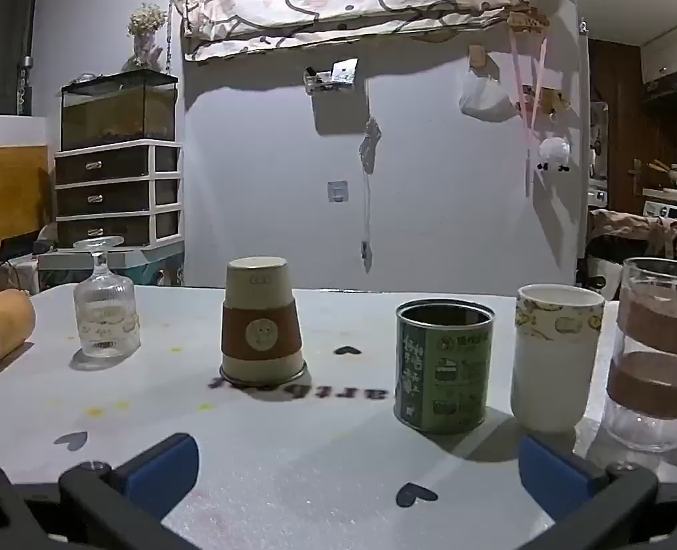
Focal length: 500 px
What's nearer the camera in this picture, the spot at pixel (565, 226) or the spot at pixel (273, 297)? Use a full sentence.
Answer:
Of the two, the spot at pixel (565, 226) and the spot at pixel (273, 297), the one nearest the camera is the spot at pixel (273, 297).
Next: depth of the spot at pixel (633, 201) minus depth of the spot at pixel (206, 253). Use a full sentence.
Answer:
How much farther the spot at pixel (633, 201) is than the spot at pixel (206, 253) from the camera: 5.0ft.
How far back from the lens is the spot at pixel (66, 31)? Use a full sentence.
Answer:
The spot at pixel (66, 31) lies at roughly 4.5ft from the camera.
